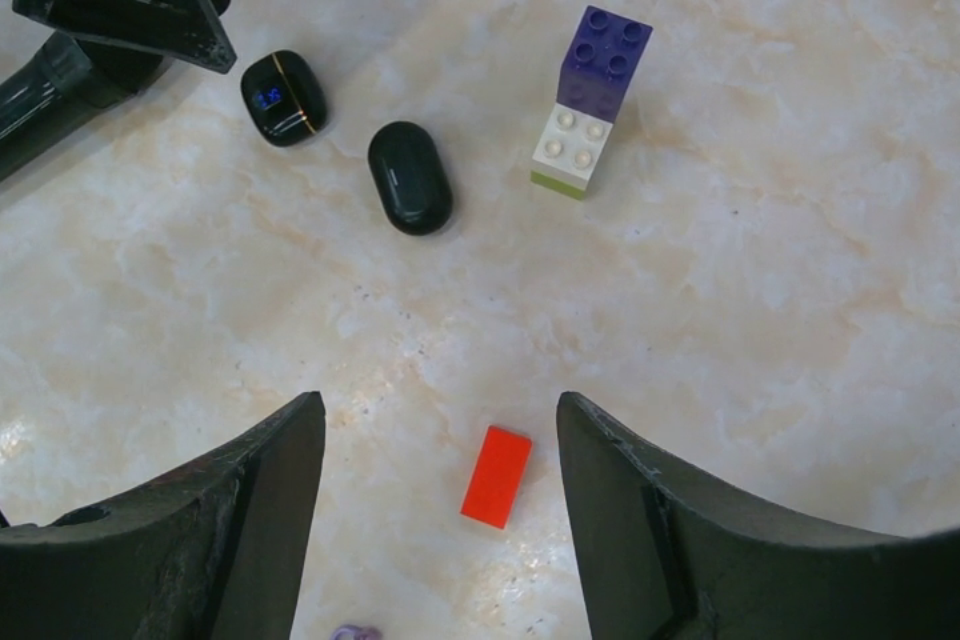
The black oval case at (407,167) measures 3.8 cm across.
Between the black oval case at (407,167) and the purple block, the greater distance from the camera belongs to the black oval case.
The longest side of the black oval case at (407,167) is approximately 6.6 cm.
